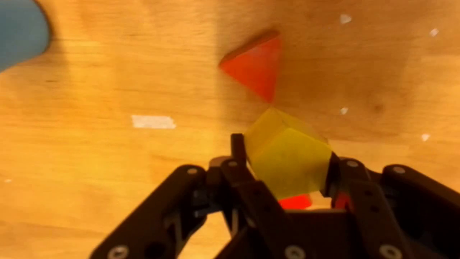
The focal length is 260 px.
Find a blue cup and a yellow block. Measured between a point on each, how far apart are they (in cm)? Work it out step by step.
Blue cup: pixel (24, 30), depth ≈ 19.7 cm
Yellow block: pixel (289, 152), depth ≈ 13.3 cm
Gap across the image ≈ 20.3 cm
Depth gap = 19.7 - 13.3 = 6.4 cm
Straight-line distance = √(gap across the image² + depth gap²) = √(20.3² + 6.4²) = 21.3 cm
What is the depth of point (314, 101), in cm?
22.5
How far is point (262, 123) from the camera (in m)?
0.152
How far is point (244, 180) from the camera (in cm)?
11.0
